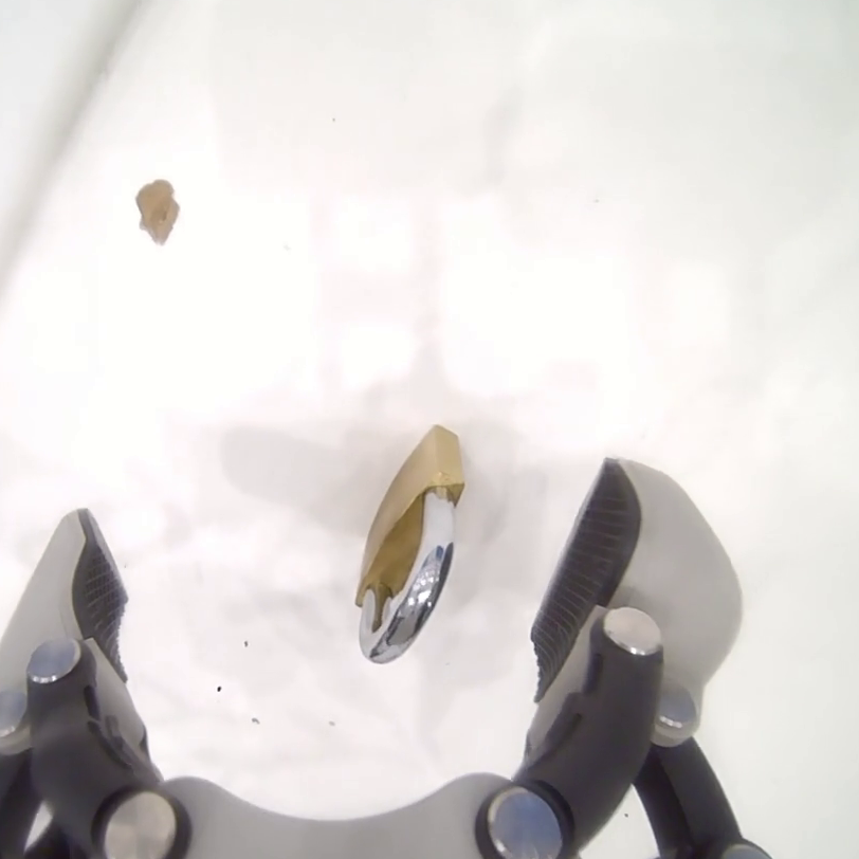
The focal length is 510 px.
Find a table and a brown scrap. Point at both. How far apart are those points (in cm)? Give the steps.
Table: pixel (636, 214), depth ≈ 11.5 cm
Brown scrap: pixel (159, 209), depth ≈ 12.8 cm
Gap in the image plane ≈ 11.5 cm
Depth gap = 12.8 - 11.5 = 1.3 cm
Straight-line distance = √(gap in the image plane² + depth gap²) = √(11.5² + 1.3²) = 11.6 cm
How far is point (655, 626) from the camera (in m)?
0.069
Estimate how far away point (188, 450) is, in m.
0.156
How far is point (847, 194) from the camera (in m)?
0.106
